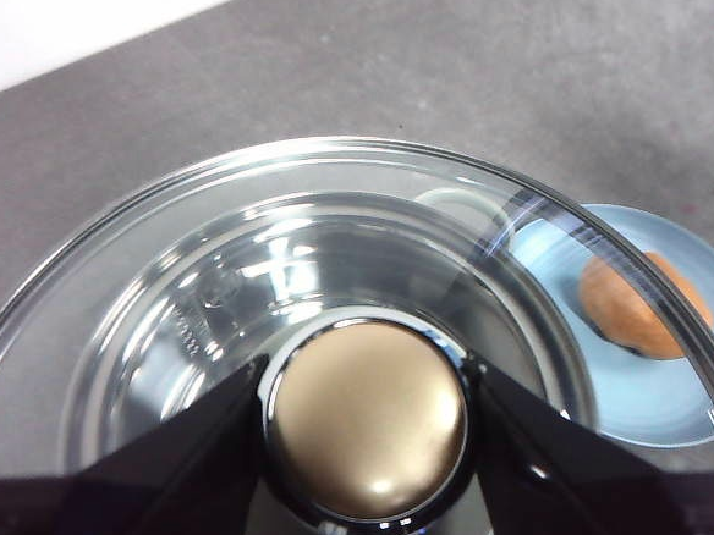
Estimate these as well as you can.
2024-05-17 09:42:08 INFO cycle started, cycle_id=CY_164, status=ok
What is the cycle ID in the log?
The cycle ID is CY_164.
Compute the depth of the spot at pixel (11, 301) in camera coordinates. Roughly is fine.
~16 centimetres
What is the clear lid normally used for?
It covers a pot or pan to keep in heat and steam while letting you see the food.
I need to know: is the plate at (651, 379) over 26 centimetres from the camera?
yes
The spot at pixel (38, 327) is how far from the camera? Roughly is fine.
~16 centimetres
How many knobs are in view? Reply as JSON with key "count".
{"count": 1}
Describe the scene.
A clear lid with a round, tan-topped knob sits over a shiny metal pot on a grey surface, with dark gripper parts on either side of the knob. To the right is a light blue plate holding a rounded orange-brown item, partly seen through the lid.
